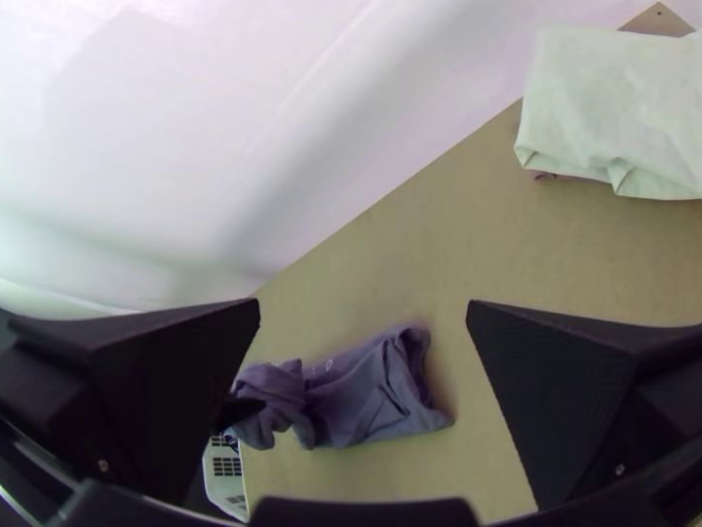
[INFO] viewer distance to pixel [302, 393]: 557 millimeters
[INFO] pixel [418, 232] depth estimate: 488 millimeters
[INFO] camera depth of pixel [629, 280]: 250 millimeters
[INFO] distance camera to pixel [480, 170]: 420 millimeters
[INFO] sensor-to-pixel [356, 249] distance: 593 millimeters
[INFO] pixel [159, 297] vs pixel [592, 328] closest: pixel [592, 328]
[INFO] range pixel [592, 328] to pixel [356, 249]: 541 millimeters
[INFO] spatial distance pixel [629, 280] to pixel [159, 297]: 1184 millimeters
